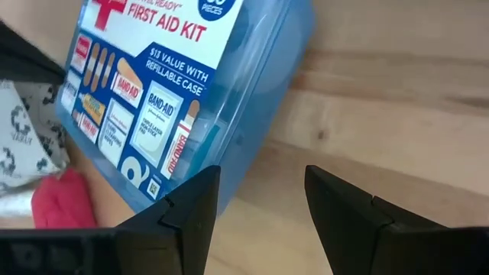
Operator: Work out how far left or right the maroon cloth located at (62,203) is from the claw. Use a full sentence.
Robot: To line the gripper up with the maroon cloth, it needs to move 0.163m left.
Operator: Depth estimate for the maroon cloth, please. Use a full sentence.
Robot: The distance between the lens and the maroon cloth is 0.208m.
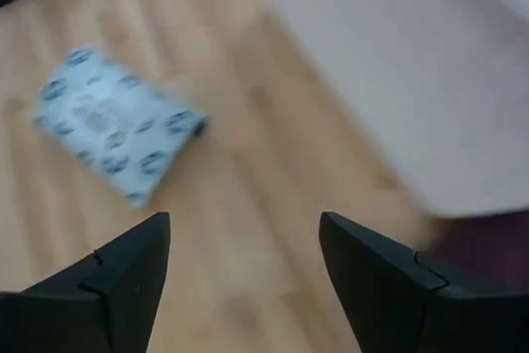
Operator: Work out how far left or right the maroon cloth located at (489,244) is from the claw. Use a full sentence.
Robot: To line the gripper up with the maroon cloth, it needs to move 0.180m right.
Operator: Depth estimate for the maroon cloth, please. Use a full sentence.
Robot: The distance between the lens and the maroon cloth is 0.225m.
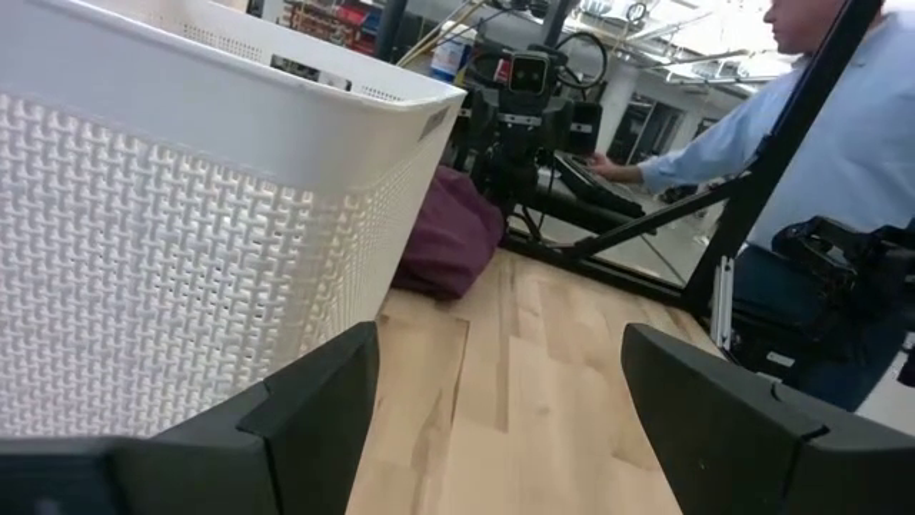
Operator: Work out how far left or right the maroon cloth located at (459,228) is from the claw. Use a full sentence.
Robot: To line the gripper up with the maroon cloth, it needs to move 0.014m left.
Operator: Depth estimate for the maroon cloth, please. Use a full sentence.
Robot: The distance between the lens and the maroon cloth is 0.544m.
